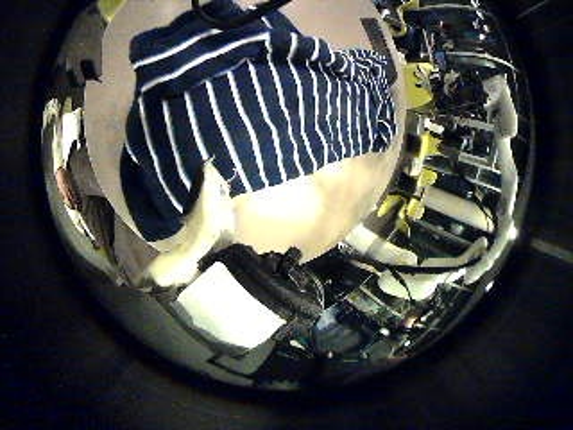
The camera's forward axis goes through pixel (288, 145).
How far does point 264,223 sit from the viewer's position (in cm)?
22.0

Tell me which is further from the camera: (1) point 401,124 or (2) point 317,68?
(1) point 401,124

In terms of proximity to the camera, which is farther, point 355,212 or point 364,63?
point 355,212

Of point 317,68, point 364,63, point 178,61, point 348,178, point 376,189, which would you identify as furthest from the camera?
point 376,189

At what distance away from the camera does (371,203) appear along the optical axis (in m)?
0.406

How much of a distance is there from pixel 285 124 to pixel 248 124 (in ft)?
0.176

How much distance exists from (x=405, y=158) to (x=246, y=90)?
11.474ft

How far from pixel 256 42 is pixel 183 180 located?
169mm

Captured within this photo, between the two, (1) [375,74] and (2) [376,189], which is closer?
(1) [375,74]

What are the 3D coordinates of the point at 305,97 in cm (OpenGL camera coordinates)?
(2.5, 7.1, -19.8)

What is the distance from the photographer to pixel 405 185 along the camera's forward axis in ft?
7.686

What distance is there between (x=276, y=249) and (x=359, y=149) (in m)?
0.285

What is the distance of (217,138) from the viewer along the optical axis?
0.482ft

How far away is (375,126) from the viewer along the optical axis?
11.32 inches

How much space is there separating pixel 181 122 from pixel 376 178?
500 mm

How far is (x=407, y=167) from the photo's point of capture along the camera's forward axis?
2575mm

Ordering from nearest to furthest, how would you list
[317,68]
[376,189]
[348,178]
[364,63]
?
[317,68] < [364,63] < [348,178] < [376,189]

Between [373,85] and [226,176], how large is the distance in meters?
0.344

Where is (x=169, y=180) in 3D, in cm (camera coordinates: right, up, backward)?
(-12.7, -3.7, -11.1)

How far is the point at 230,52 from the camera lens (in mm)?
127

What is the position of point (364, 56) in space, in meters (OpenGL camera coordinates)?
(0.172, 0.202, -0.247)

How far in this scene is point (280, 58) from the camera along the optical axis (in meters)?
0.159

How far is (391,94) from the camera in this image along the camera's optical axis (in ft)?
1.176
